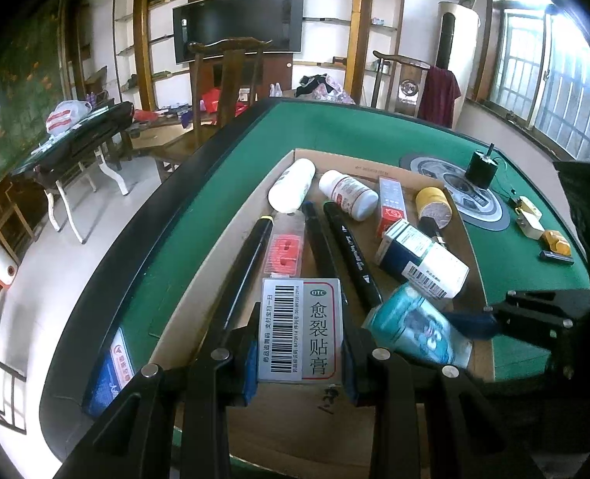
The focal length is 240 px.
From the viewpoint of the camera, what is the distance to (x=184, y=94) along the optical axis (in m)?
1.997

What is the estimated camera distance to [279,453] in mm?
93

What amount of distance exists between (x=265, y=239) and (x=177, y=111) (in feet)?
8.118

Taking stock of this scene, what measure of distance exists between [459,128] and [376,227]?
7.133ft

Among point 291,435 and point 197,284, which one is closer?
point 291,435

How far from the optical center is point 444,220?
0.734 ft

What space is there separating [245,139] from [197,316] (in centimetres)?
34.6

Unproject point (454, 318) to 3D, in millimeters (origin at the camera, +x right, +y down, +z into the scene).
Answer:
(104, 50, 123)

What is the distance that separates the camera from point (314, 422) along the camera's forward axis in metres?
0.108

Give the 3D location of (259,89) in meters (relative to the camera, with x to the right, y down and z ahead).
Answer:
(-0.340, -1.437, 1.922)

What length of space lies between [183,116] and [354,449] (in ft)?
7.926

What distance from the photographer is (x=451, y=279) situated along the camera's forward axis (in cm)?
14.7

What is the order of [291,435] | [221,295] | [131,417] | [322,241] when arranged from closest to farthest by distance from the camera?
[131,417] < [291,435] < [221,295] < [322,241]

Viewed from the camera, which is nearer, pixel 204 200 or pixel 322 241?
pixel 322 241

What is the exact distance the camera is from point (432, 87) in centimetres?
94.4

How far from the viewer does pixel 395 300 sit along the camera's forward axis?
0.129m

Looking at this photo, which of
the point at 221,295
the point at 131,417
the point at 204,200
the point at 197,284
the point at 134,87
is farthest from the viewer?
the point at 134,87

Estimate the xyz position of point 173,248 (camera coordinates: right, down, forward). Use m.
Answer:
(-0.116, 0.007, 0.207)

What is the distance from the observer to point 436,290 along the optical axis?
0.153m

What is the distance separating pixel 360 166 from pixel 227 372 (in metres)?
0.259

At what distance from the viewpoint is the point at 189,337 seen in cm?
12.9

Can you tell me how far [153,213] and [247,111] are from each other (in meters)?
0.419

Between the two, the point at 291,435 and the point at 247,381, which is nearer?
the point at 247,381
